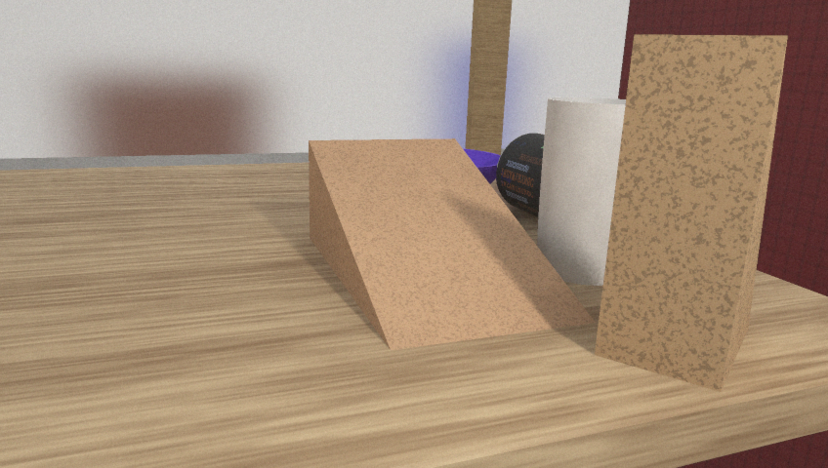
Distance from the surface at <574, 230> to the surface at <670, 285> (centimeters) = 12.1 cm
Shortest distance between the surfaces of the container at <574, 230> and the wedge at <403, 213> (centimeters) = 1.4 cm
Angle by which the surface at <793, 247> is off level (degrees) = 90 degrees
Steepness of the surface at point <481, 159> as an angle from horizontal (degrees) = 64 degrees
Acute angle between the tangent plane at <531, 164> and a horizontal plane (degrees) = 63 degrees
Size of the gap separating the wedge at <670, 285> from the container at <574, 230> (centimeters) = 3.4 cm
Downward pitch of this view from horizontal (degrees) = 16 degrees
